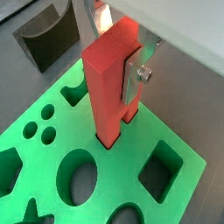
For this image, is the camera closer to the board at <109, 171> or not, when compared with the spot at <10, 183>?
Yes.
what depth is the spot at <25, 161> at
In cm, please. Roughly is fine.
I'd estimate 18 centimetres.
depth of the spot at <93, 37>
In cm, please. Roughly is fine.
I'd say 35 centimetres.
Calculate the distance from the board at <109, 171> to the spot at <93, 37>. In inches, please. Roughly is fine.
Estimated: 11 inches.
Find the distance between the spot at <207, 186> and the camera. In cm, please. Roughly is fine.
Estimated at 20 centimetres.
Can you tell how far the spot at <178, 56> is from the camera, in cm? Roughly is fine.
I'd say 30 centimetres.
